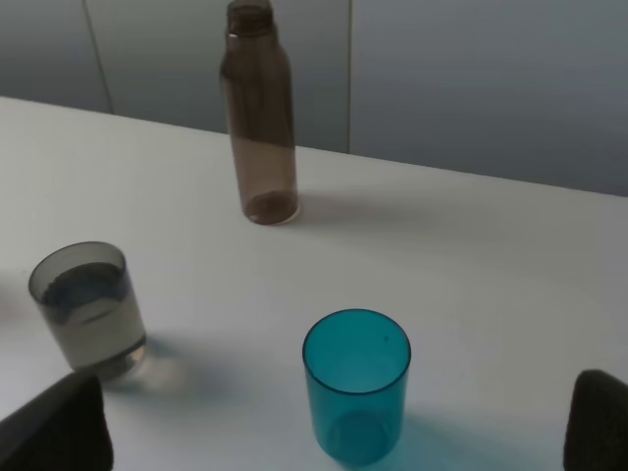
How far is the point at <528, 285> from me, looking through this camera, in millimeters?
Roughly 537 millimeters
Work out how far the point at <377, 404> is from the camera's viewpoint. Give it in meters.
Roughly 0.351 meters
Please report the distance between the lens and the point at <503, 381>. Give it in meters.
Roughly 0.459 meters
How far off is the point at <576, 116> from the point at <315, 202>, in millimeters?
Roughly 335 millimeters
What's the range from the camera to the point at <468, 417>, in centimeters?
Roughly 43.5 centimeters
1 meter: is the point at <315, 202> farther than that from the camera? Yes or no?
No
